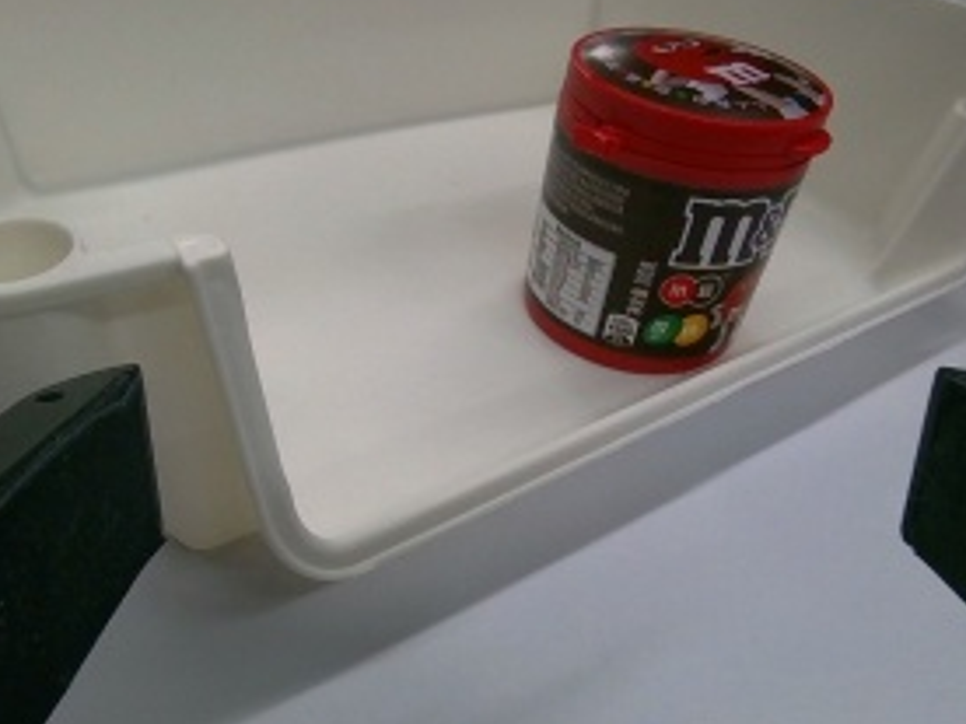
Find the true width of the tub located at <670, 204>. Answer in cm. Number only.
6.2
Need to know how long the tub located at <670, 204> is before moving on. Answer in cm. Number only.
8.9
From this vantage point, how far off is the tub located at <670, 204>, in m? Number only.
0.181
